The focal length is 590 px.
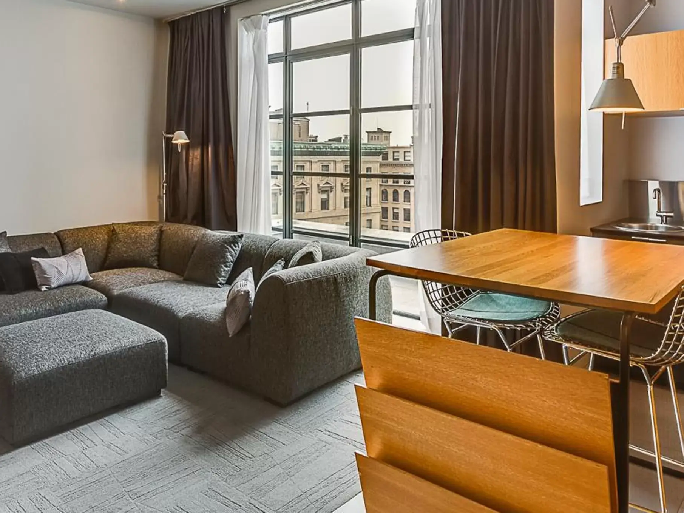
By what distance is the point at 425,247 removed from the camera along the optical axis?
7.59 ft

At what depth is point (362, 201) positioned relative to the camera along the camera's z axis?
15.1 ft

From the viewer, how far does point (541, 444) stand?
1.54 metres

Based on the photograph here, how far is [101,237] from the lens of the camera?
16.8 feet

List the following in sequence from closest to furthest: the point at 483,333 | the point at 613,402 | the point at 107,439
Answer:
the point at 613,402 < the point at 107,439 < the point at 483,333

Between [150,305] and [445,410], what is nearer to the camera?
[445,410]

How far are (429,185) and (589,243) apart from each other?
1.49 m

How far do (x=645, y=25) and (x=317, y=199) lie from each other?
278 centimetres

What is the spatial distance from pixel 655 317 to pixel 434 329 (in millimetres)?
1473

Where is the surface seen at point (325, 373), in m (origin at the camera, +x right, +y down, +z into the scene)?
(-0.09, 0.68, 3.50)

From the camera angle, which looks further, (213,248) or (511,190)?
(213,248)

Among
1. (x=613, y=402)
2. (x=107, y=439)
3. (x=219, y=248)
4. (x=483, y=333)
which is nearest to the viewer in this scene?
(x=613, y=402)

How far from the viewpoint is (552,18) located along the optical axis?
322 centimetres

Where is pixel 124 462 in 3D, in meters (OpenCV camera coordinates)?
(-0.98, 0.92, 2.75)

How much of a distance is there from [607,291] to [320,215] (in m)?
3.52

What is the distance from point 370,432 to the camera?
6.19 ft

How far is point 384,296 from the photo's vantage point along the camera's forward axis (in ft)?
12.8

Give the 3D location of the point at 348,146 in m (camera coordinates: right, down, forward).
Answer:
(0.05, -0.87, 4.65)

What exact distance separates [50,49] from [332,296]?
11.4 feet

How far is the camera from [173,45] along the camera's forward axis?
226 inches

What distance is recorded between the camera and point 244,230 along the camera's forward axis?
5350 mm

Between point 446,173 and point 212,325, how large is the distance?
1.73m

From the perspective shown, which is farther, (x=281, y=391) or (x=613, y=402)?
(x=281, y=391)
